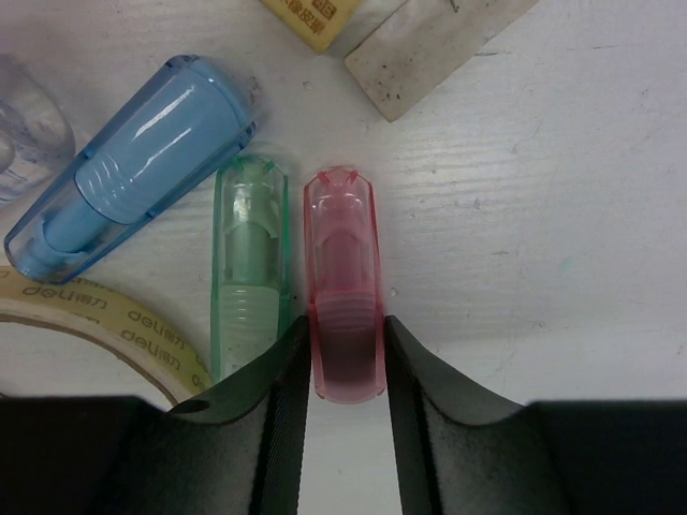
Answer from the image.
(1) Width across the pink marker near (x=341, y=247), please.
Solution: 2.3 centimeters
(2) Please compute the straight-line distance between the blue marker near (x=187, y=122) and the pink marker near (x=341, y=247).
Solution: 5.4 centimeters
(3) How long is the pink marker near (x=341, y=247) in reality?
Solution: 8.0 centimeters
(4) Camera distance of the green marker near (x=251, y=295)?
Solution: 13.2 centimeters
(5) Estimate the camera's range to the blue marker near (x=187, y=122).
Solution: 10.5 centimeters
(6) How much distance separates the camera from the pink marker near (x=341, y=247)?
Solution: 12.7 centimeters
